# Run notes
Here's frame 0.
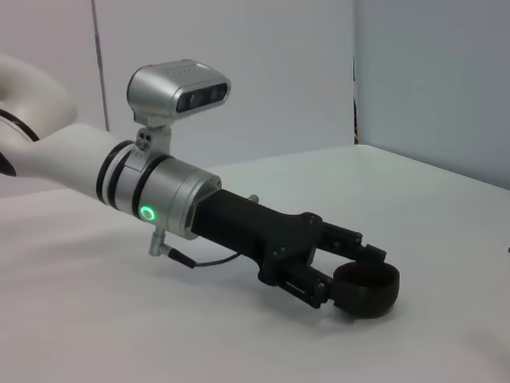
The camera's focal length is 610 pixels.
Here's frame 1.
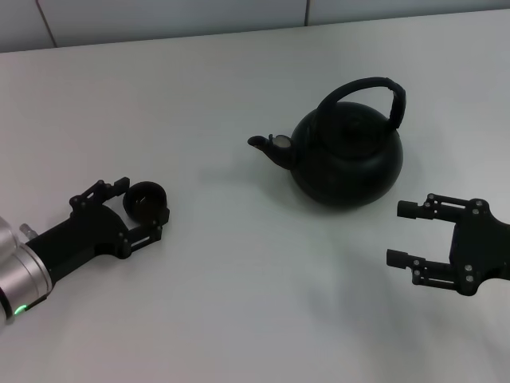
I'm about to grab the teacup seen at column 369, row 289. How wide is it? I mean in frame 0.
5 cm.

